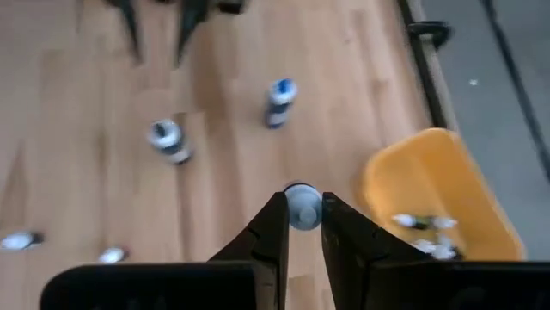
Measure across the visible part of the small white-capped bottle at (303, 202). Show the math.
Physical size ≈ 1.9 cm
Endpoints: (303, 183), (303, 230)
Size in the image = 230 − 183 = 47 px
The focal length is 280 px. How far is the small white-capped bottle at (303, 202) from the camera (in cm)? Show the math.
Depth = focal length × physical size ÷ size in the image = 280 × 1.9 ÷ 47 = 11.3 cm
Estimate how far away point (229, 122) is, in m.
0.412
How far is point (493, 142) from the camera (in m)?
1.444
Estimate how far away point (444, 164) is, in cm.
39.3
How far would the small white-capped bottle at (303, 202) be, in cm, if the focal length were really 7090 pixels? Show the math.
Depth = focal length × physical size ÷ size in the image = 7090 × 1.9 ÷ 47 = 286.6 cm
